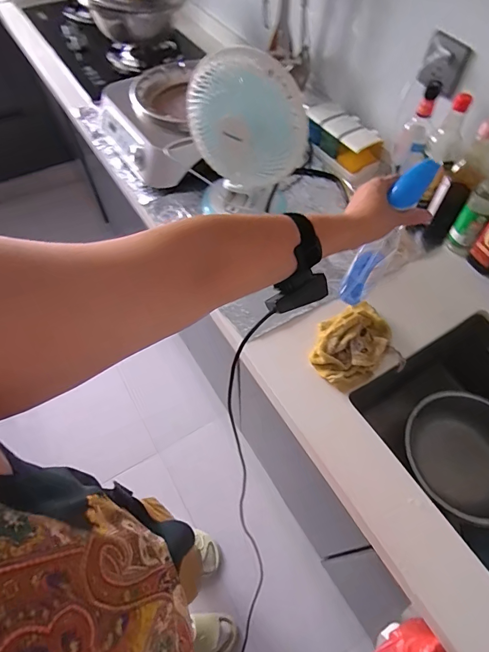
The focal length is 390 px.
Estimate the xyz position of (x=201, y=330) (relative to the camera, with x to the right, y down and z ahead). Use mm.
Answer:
(-157, 18, 1429)

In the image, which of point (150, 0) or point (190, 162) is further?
point (150, 0)

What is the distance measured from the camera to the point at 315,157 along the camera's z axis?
0.998m

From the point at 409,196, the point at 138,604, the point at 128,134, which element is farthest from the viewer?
the point at 128,134

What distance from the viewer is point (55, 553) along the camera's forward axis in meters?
0.174

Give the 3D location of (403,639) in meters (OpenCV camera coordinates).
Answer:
(0.227, 0.446, 0.528)

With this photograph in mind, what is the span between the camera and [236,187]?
0.830 metres

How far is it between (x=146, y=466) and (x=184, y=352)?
435mm

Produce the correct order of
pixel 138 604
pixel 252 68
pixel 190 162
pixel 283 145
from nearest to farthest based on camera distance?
pixel 138 604 < pixel 252 68 < pixel 283 145 < pixel 190 162

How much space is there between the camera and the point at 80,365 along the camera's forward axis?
9.02 inches

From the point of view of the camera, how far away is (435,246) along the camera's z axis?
0.875 meters

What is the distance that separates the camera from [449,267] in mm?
848

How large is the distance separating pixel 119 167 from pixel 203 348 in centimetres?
68.4

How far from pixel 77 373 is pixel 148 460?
1.293 metres

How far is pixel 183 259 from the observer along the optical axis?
11.47 inches

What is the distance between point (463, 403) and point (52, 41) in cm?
174.4

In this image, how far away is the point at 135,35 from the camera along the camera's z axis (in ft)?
3.895

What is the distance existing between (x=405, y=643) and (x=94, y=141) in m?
1.245

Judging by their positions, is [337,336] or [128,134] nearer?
[337,336]

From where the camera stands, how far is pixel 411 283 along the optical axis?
0.882 metres

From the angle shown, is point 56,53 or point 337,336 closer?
point 337,336

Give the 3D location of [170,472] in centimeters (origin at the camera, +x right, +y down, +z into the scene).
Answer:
(-27.0, 54.1, 142.2)

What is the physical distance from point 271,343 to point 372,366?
0.186 m
